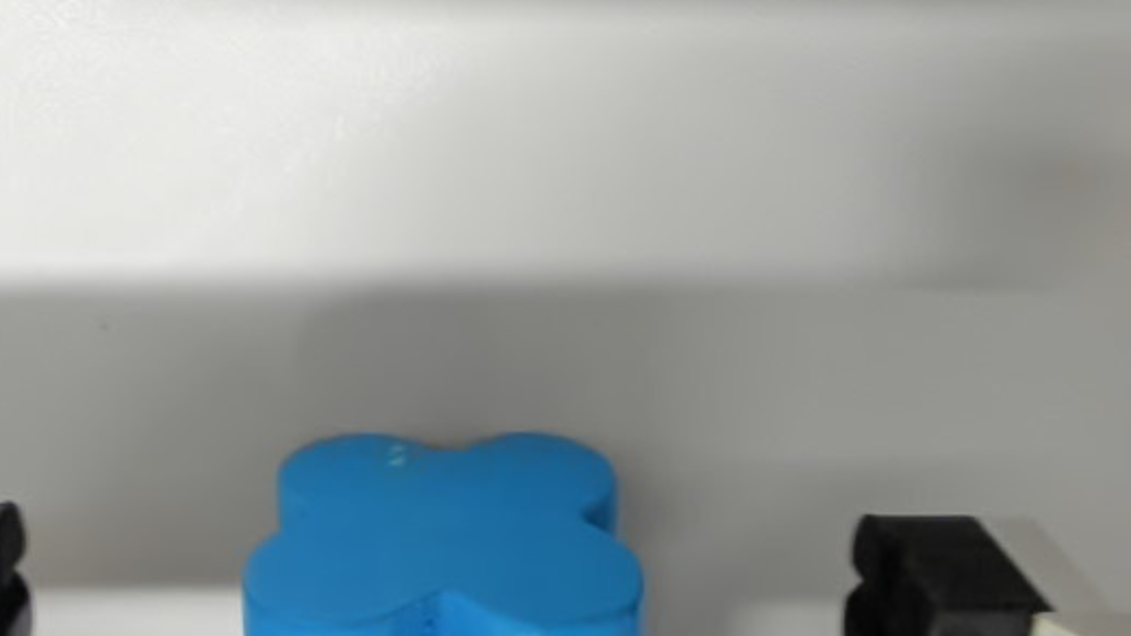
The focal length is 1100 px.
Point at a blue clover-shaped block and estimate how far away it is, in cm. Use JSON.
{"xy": [443, 598], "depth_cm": 9.7}
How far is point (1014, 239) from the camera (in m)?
0.12
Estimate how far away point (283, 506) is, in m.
0.12
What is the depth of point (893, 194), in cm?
11.8
